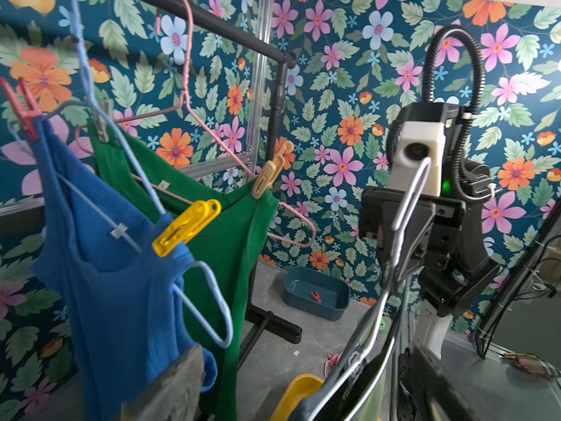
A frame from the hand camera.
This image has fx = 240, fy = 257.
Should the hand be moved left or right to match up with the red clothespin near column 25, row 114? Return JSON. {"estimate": "left"}
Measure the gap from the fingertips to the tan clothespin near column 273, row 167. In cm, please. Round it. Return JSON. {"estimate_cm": 21}
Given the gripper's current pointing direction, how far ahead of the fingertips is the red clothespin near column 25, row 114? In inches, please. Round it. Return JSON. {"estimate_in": 8}
